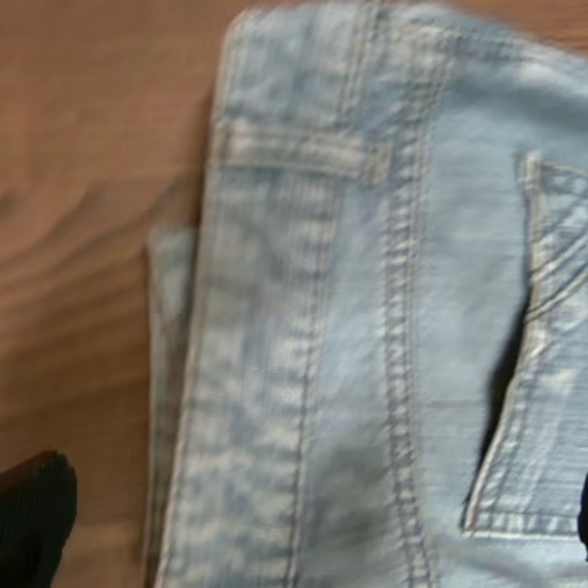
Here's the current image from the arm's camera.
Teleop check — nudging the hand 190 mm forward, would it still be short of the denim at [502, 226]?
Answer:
no
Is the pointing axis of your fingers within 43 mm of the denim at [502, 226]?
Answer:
no
